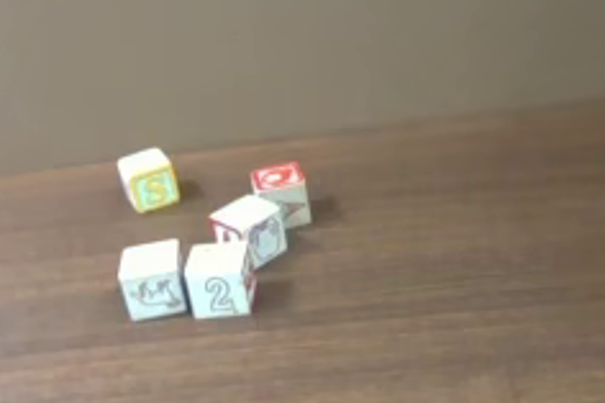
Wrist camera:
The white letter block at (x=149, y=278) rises 3 cm from the table.
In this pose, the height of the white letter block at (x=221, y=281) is 3 cm.
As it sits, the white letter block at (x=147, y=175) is 3 cm tall.
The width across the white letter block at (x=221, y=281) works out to 4 cm.
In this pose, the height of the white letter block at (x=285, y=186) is 3 cm.
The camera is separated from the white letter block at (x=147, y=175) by 55 cm.
